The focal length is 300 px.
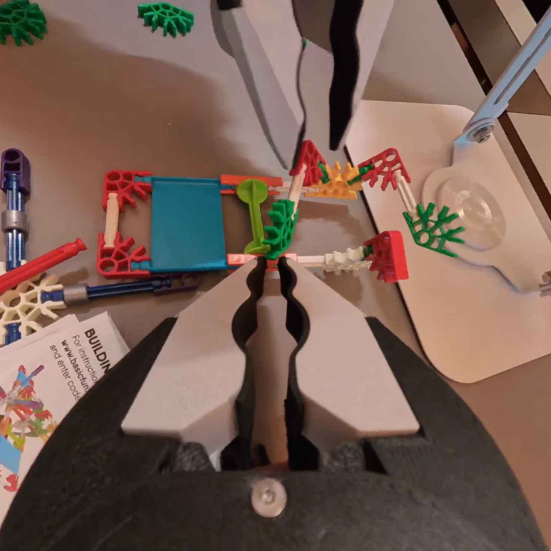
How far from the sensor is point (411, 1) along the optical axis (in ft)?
1.128

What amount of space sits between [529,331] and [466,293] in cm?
5.7

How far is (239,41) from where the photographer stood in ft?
0.364

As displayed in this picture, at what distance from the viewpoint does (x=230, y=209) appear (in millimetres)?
187

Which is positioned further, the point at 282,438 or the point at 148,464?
the point at 282,438

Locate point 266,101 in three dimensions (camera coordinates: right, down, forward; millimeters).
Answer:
(-4, -69, 125)

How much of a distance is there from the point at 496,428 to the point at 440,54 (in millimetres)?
352

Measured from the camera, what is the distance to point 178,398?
0.068m

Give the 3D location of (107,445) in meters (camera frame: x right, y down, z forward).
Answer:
(-0.034, 0.034, 0.058)

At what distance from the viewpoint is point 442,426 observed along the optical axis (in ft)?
0.208

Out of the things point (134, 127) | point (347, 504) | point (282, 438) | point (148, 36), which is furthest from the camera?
point (148, 36)

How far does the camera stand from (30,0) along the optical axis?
0.197 m

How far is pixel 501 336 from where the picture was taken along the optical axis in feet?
0.689

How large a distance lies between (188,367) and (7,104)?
19.4 centimetres

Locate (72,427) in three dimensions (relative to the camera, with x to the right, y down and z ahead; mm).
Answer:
(-43, 32, 61)

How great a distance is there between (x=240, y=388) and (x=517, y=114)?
418 mm

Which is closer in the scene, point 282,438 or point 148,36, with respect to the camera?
point 282,438

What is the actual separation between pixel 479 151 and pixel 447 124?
0.037 metres

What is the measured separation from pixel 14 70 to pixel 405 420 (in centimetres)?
25.7

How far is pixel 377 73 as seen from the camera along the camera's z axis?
280mm

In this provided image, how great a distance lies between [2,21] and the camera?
0.181 metres

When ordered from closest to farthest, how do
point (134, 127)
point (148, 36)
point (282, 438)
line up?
1. point (282, 438)
2. point (134, 127)
3. point (148, 36)
